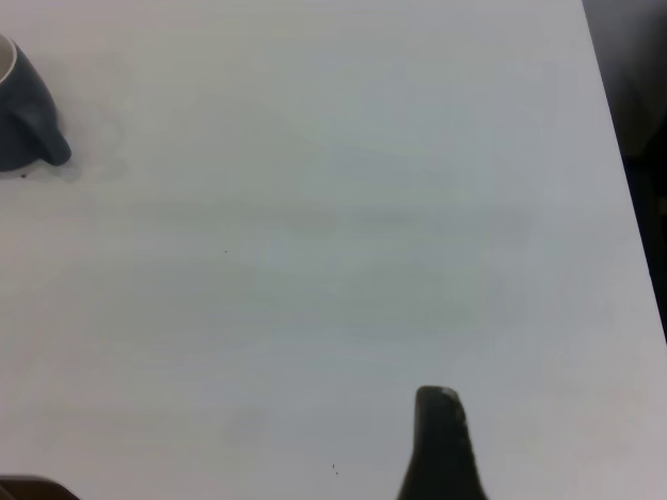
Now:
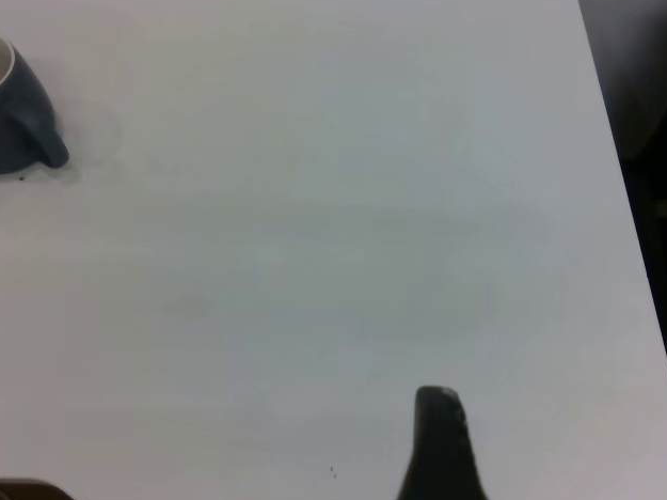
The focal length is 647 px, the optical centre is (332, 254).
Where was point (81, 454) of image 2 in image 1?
[83, 451]
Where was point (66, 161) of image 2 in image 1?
[68, 159]
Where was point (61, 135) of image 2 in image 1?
[63, 132]
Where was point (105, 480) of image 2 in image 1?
[106, 476]
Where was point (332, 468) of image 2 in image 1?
[333, 465]
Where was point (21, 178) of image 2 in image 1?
[23, 176]
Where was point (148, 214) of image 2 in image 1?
[150, 211]
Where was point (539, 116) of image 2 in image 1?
[541, 114]
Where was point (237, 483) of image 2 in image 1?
[238, 480]
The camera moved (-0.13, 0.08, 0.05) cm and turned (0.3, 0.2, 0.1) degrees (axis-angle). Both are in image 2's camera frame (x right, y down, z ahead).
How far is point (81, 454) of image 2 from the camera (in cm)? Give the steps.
In image 1: (83, 451)
Lens distortion: small
Corrected for the turn = (83, 451) rotated by (-0.3, -0.2, -0.1) degrees = (80, 455)
Parallax in x = 80 - 81 = -1 px, too small to triangulate
Estimated depth: about 44.4 cm
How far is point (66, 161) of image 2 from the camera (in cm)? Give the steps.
In image 1: (68, 159)
Lens distortion: small
Corrected for the turn = (68, 159) rotated by (-0.3, -0.2, -0.1) degrees = (65, 163)
Parallax in y = 163 - 161 = 2 px, too small to triangulate
Estimated depth: about 55.8 cm
